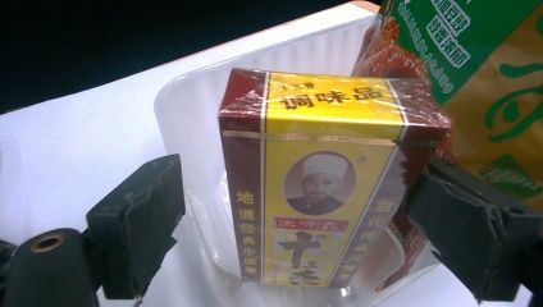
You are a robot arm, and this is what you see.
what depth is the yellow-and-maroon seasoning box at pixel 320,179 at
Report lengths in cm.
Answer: 7.5 centimetres.
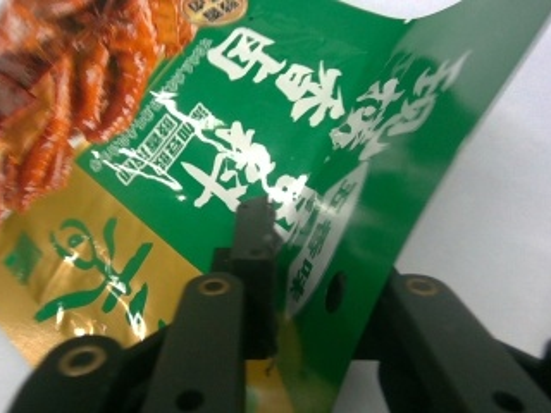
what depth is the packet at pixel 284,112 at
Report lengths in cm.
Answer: 13.6 centimetres.
